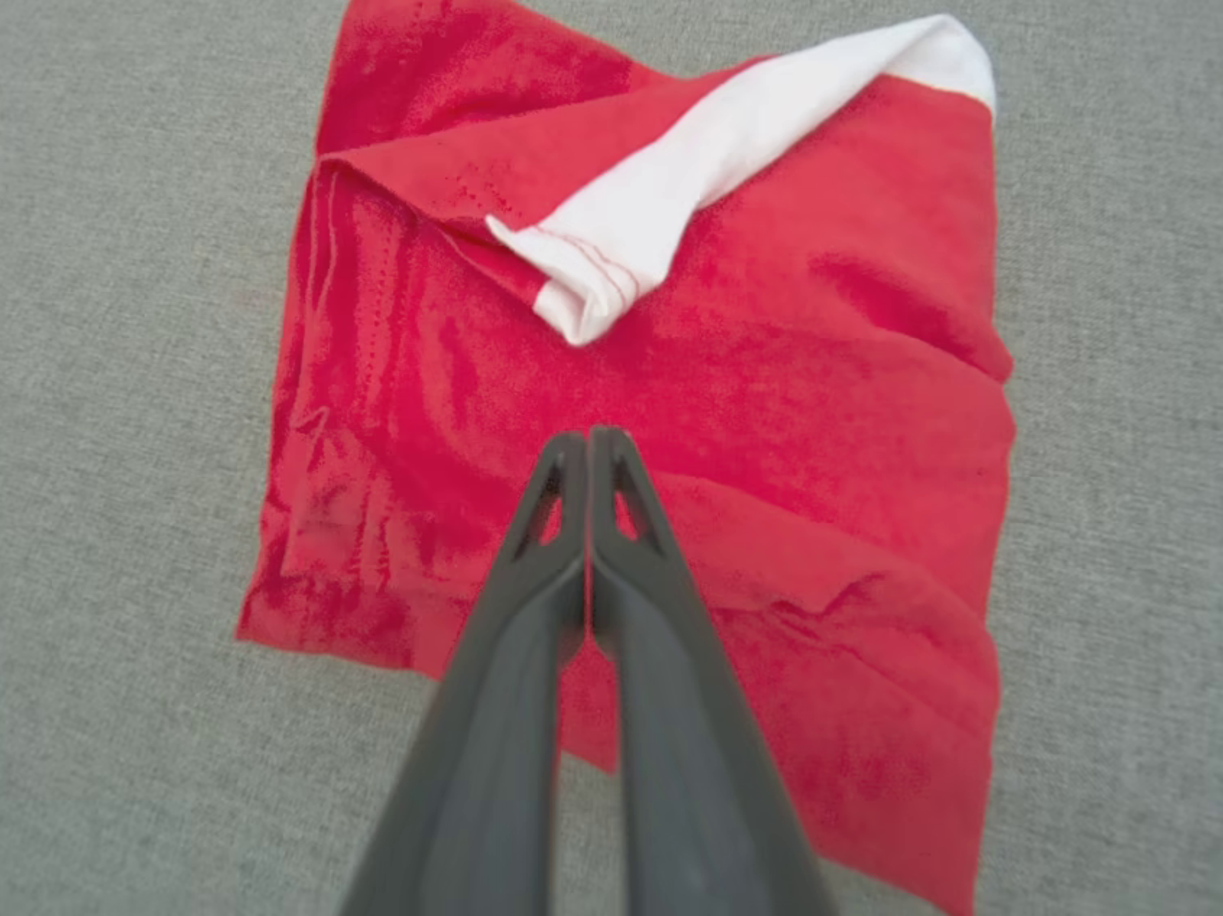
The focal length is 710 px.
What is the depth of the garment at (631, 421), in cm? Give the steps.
True size: about 15.2 cm
Endpoints: (276, 372), (1005, 473)
Apparent size = sqrt((1005 - 276)^2 + (473 - 372)^2) = 736 px
Depth = focal length * true size / apparent size = 710 * 15.2 / 736 = 14.7 cm
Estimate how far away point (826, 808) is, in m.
0.123
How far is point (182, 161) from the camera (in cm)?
24.1
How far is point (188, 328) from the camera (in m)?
0.215
